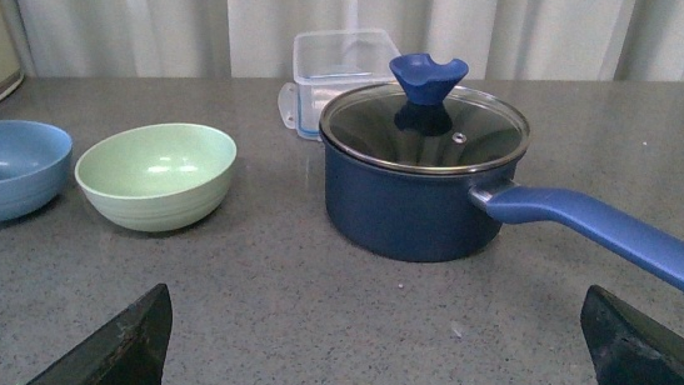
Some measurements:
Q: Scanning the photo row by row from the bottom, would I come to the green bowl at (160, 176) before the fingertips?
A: No.
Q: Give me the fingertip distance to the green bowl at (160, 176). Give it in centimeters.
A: 42.5 centimetres from the fingertips.
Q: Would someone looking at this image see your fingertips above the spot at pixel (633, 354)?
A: Yes.
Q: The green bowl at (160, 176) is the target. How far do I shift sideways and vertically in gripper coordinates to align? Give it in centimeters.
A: You'd move 17.2 centimetres left and 16.7 centimetres down.
